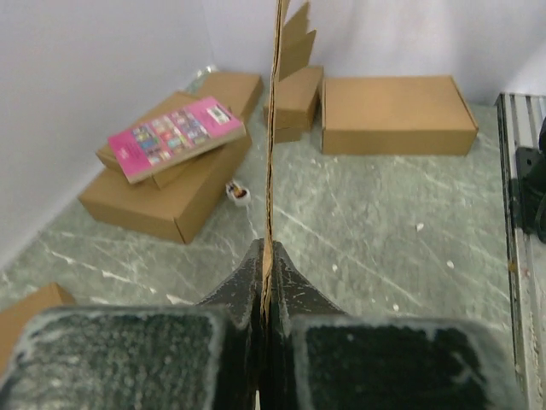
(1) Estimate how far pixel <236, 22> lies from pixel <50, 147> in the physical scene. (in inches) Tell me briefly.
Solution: roughly 20.9 inches
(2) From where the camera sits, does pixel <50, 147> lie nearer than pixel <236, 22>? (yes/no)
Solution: Yes.
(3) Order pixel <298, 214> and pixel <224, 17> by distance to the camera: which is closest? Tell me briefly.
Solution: Should be pixel <298, 214>.
